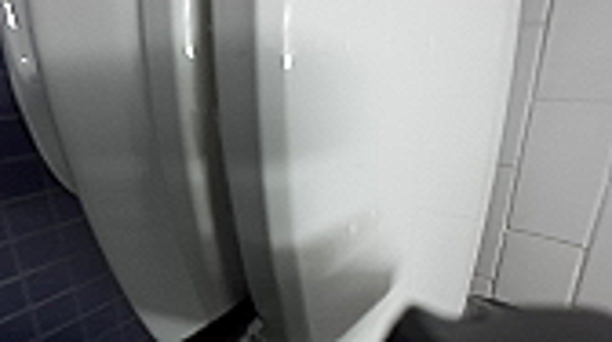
[request] For this image, determine the depth of the spot at (610,183).
[reply] ~33.4 cm
[request] How much further from the camera does the spot at (486,285) appear to be than the spot at (584,201)?
[reply] ~9.1 cm
[request] Does the spot at (591,34) fall at a range of less than 70 cm from the camera?
[reply] yes
[request] what depth is the spot at (548,60) at
[reply] ~34.2 cm
[request] The spot at (581,60) — depth?
[reply] ~32.6 cm
[request] What's the z-distance of the spot at (581,158) from the camera?
[reply] ~34.4 cm
